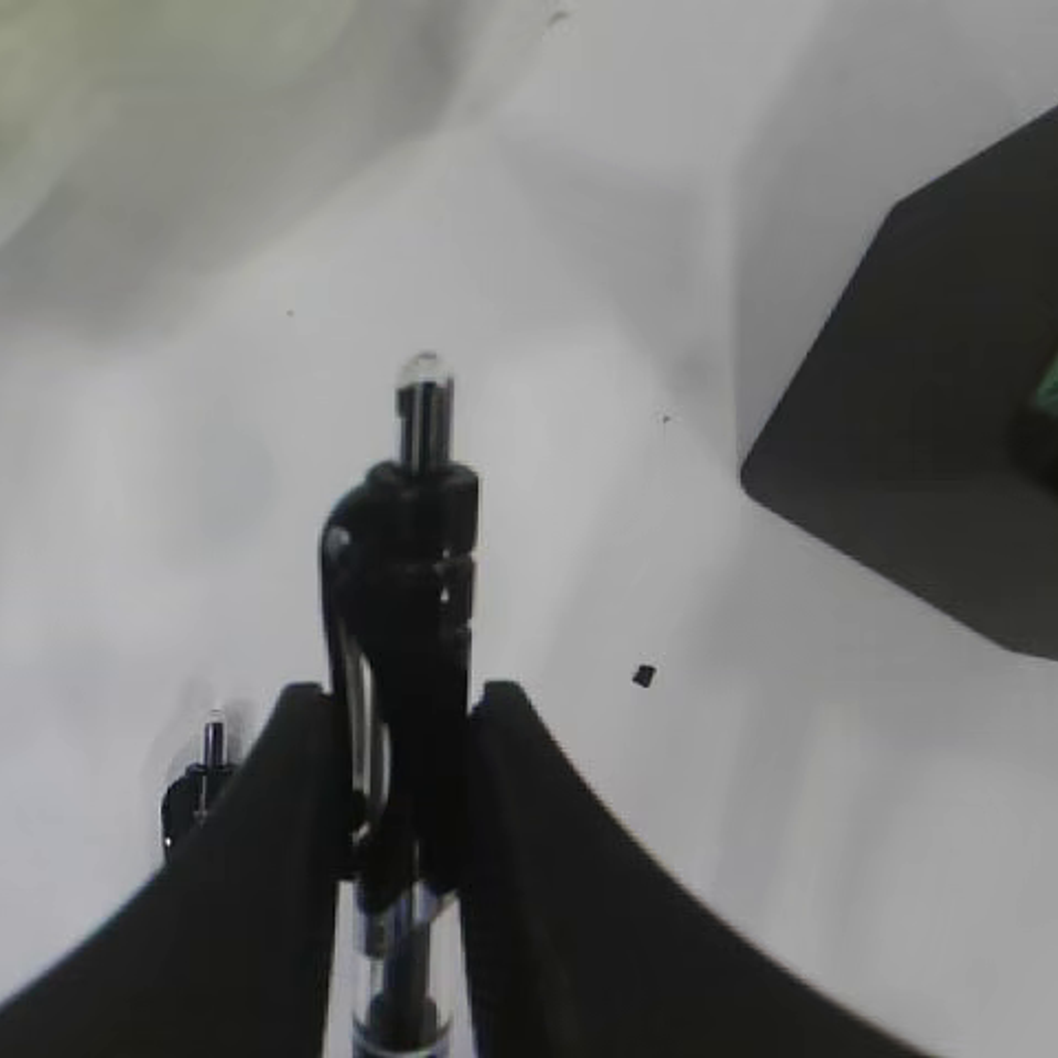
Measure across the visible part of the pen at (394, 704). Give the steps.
Actual size ≈ 1.3 cm
Endpoints: (333, 702), (468, 708)
Size in pixels = √((468 - 333)² + (708 - 702)²) = 135 px
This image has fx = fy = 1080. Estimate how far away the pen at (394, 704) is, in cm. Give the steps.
Distance = focal length × actual size / size in pixels = 1080 × 1.3 / 135 = 10.4 cm
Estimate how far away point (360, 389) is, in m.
0.24
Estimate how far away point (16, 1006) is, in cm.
6.4
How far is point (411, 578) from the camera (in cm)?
10.0
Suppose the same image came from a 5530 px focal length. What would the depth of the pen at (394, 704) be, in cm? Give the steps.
Distance = focal length × actual size / size in pixels = 5530 × 1.3 / 135 = 53.3 cm
